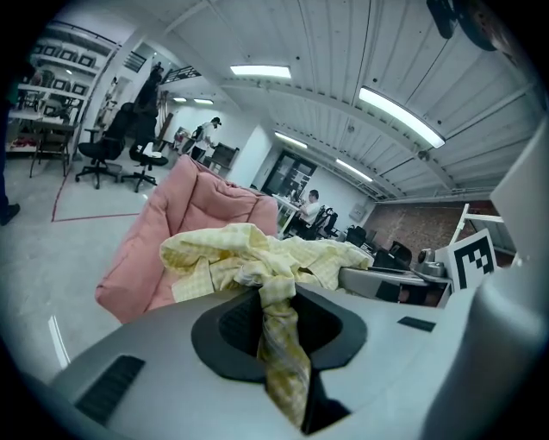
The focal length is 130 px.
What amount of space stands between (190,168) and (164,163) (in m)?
1.81

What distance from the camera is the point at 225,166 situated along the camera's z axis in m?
3.55

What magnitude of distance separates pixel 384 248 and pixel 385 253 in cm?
224.6

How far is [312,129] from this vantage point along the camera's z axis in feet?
10.60

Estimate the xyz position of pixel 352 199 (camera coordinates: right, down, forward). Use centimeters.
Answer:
(276.5, -72.4, 421.2)

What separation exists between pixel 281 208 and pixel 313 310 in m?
3.57

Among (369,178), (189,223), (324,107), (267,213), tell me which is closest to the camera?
(189,223)

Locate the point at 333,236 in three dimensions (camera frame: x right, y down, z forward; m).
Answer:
(2.142, 0.618, 4.502)

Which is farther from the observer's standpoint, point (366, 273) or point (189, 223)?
point (189, 223)

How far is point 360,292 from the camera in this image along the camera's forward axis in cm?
12.0

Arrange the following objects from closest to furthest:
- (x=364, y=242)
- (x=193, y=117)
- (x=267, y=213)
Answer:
1. (x=267, y=213)
2. (x=364, y=242)
3. (x=193, y=117)

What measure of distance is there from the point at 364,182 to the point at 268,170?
351.2cm

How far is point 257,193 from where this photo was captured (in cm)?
82.5

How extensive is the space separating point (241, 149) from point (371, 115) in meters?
3.33

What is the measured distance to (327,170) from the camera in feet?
14.00

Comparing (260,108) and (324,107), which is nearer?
(324,107)

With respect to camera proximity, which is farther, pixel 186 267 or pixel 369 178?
pixel 369 178

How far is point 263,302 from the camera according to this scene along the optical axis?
9.1 cm

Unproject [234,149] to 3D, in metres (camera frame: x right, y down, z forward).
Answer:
(-1.189, -2.103, 3.539)

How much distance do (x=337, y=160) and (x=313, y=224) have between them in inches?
86.58

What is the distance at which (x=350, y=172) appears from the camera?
12.851 ft

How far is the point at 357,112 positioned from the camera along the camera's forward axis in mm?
1621

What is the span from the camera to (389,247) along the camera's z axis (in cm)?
258.8
